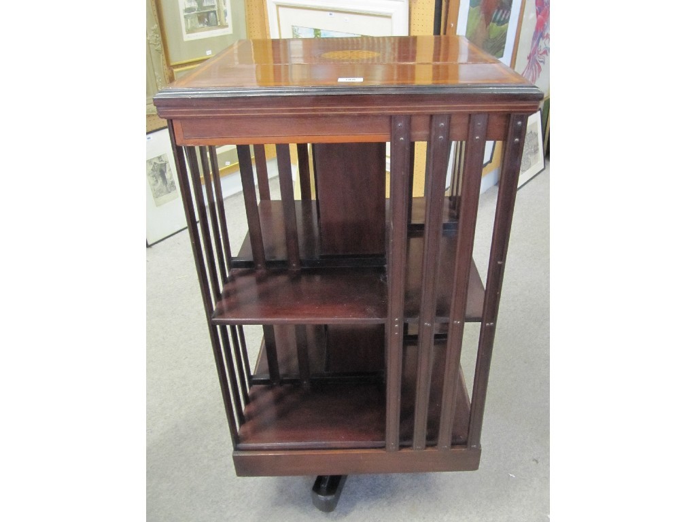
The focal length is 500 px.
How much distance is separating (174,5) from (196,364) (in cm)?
173

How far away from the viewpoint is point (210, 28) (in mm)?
2631

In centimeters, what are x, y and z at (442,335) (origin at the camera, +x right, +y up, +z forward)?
(28, -22, 148)

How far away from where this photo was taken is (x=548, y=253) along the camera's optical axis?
2424mm

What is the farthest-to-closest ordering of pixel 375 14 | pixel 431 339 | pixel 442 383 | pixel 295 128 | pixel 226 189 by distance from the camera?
pixel 226 189
pixel 375 14
pixel 442 383
pixel 431 339
pixel 295 128

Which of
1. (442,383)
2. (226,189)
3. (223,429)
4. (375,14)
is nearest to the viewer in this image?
(442,383)

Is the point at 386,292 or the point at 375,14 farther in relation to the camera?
the point at 375,14

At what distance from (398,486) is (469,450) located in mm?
318

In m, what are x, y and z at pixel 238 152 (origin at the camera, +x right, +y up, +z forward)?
(-0.24, 0.24, 1.10)

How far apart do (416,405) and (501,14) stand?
2128mm

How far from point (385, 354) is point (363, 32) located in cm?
163

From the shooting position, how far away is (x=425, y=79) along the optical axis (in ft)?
2.89

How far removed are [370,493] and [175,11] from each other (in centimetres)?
230

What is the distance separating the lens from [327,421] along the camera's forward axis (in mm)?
1254

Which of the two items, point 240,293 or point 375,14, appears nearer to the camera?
point 240,293

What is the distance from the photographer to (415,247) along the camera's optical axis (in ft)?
4.10

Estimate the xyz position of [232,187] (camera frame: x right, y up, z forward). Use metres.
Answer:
(-0.70, 0.44, 3.03)

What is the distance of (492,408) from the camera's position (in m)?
1.65

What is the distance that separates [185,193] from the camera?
3.10 feet

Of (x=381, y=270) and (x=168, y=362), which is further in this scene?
(x=168, y=362)

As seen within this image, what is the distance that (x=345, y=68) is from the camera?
0.99 meters

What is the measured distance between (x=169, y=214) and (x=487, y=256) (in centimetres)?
161

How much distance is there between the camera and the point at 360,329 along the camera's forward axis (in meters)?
1.53
